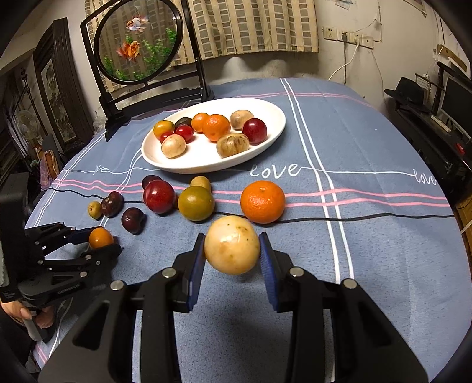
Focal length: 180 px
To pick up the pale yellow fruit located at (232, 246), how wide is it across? 3.3 cm
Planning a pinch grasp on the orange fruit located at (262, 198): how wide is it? 4.3 cm
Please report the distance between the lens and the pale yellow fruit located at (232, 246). 9.8 cm
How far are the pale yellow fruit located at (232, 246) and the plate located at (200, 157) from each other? 20.2 cm
